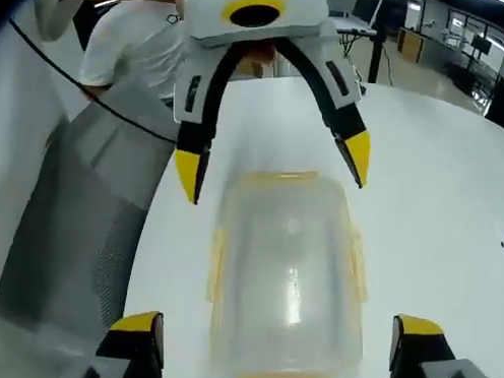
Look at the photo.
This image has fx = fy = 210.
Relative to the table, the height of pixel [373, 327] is 0.000 meters.
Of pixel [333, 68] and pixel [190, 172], pixel [333, 68] is higher.
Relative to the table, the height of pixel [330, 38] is 0.197 meters.
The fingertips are 0.088 meters off the table.
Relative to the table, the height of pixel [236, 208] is 0.000 meters.
